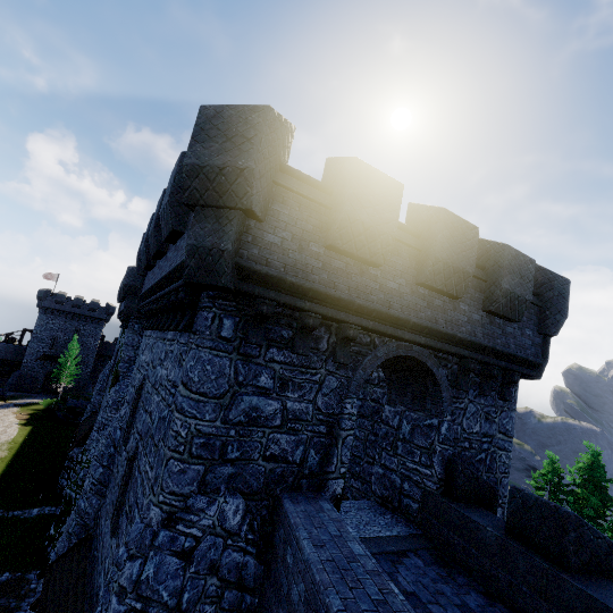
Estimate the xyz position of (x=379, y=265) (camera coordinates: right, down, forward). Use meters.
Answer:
(1.54, -0.87, 7.54)

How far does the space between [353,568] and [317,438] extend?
290 centimetres

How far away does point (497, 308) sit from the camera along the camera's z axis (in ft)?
30.6

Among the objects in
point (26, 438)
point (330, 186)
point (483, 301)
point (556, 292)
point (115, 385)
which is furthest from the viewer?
point (26, 438)

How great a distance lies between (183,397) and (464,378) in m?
7.12

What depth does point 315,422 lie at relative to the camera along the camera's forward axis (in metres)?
7.45

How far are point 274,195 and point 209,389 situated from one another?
370 cm

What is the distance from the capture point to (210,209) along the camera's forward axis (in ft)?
20.8

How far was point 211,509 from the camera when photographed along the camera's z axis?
6.17 metres

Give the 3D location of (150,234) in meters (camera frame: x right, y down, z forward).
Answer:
(-4.61, -2.15, 10.92)

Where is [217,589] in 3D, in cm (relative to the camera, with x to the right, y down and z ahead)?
(-141, 451, 583)

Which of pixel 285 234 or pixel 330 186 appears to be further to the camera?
pixel 330 186

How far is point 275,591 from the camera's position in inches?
228

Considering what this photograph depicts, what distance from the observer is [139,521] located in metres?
6.70

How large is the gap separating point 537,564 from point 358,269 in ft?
19.7

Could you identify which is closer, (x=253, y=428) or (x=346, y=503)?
(x=253, y=428)

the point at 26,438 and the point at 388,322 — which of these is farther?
the point at 26,438

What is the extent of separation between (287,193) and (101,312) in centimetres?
7097

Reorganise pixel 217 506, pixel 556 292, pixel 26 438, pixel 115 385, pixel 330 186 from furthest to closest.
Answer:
pixel 26 438, pixel 115 385, pixel 556 292, pixel 330 186, pixel 217 506

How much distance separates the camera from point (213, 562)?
5.86 metres

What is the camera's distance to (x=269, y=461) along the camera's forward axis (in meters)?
6.93

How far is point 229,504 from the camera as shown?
6331 mm

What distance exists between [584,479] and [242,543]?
43.0 metres
